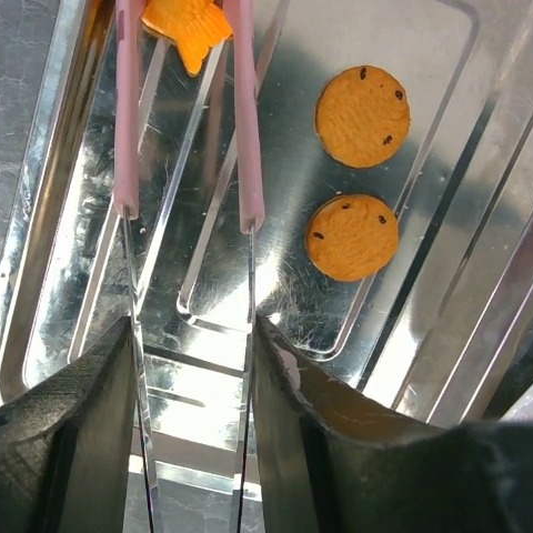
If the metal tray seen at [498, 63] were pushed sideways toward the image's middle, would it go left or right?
Left
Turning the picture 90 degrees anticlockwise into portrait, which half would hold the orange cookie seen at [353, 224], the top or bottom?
Top
